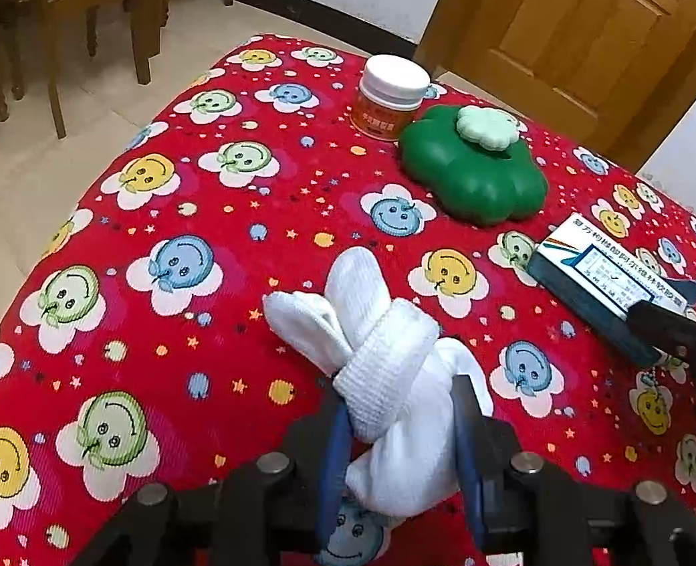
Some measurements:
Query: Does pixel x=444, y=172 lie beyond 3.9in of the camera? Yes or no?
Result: yes
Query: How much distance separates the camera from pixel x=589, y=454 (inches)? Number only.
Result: 6
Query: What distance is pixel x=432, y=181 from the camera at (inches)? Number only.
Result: 8
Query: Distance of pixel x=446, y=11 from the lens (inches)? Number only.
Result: 49
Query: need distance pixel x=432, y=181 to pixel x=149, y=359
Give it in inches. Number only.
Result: 6
